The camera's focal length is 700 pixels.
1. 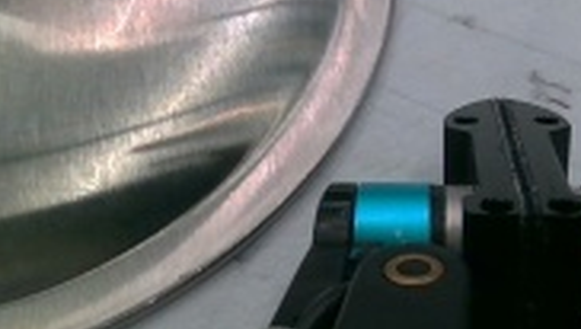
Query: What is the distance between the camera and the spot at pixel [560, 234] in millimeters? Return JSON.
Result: {"estimate_mm": 69}
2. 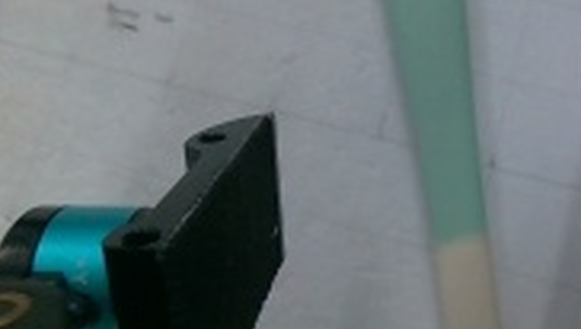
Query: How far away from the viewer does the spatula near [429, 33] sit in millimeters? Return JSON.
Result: {"estimate_mm": 146}
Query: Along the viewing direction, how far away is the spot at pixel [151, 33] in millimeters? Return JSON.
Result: {"estimate_mm": 163}
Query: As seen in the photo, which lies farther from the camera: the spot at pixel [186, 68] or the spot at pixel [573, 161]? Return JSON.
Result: {"estimate": "spot at pixel [186, 68]"}
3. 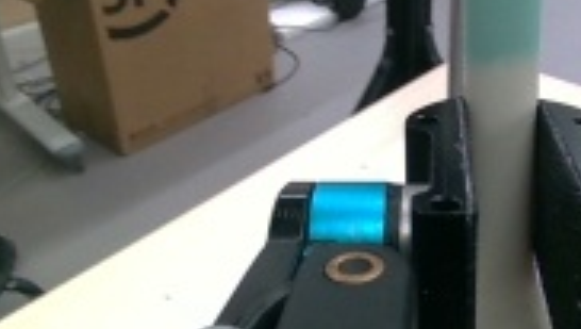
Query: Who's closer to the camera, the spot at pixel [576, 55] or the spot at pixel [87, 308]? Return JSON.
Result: {"estimate": "spot at pixel [87, 308]"}
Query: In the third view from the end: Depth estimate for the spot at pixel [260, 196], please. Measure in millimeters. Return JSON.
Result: {"estimate_mm": 114}
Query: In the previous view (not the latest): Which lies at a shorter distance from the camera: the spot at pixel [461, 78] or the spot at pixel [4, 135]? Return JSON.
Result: {"estimate": "spot at pixel [461, 78]"}
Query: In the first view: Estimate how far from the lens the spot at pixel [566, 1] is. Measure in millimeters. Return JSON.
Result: {"estimate_mm": 125}
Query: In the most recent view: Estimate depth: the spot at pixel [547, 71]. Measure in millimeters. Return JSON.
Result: {"estimate_mm": 2323}
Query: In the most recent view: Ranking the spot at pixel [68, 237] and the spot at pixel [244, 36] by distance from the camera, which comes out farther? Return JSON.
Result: {"estimate": "spot at pixel [244, 36]"}
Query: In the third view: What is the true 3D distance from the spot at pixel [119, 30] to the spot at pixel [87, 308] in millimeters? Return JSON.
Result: {"estimate_mm": 1336}
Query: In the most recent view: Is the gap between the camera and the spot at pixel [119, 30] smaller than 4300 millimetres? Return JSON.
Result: {"estimate": true}
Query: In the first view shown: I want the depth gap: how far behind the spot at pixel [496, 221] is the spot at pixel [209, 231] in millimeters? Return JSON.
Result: {"estimate_mm": 42}
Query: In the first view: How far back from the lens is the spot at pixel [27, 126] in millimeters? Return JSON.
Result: {"estimate_mm": 126}
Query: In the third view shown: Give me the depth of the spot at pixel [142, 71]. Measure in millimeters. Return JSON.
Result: {"estimate_mm": 1850}
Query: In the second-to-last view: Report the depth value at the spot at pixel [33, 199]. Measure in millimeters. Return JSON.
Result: {"estimate_mm": 160}
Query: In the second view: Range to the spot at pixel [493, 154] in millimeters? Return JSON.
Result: {"estimate_mm": 141}
